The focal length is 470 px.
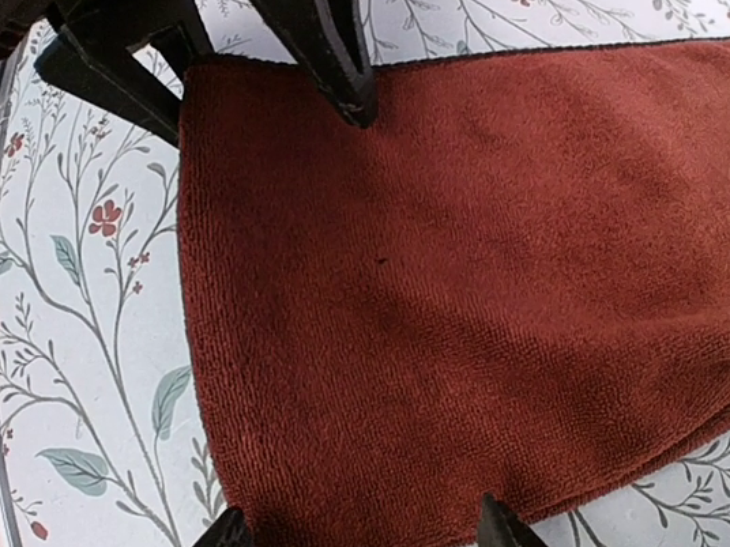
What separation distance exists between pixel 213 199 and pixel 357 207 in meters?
0.042

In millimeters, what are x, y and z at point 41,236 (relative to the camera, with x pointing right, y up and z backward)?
(-135, 17, -161)

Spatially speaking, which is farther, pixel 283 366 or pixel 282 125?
pixel 282 125

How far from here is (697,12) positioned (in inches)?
6.99

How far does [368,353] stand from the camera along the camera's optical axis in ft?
0.397

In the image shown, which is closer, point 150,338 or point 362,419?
point 362,419

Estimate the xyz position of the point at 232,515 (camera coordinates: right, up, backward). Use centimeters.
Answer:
(-2.7, -4.9, -8.4)

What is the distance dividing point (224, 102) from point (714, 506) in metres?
0.199

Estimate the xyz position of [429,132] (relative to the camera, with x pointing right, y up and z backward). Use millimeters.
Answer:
(21, 46, -147)

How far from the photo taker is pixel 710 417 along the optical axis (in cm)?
10.3

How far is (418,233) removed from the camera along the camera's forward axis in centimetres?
13.3

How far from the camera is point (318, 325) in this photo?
0.402 feet

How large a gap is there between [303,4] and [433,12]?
0.111m

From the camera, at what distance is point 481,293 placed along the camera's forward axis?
0.124 m

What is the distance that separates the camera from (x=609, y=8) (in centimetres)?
17.9

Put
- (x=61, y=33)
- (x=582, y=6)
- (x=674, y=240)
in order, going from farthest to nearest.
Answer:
(x=582, y=6) > (x=674, y=240) > (x=61, y=33)

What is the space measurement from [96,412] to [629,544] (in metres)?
0.175

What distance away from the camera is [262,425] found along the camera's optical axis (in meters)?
0.109

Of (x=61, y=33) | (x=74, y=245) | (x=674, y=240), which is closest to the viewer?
(x=61, y=33)

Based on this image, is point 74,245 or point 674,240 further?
point 74,245

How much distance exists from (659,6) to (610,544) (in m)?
0.243

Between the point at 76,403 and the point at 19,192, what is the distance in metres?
0.108

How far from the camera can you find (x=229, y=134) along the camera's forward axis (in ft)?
0.421
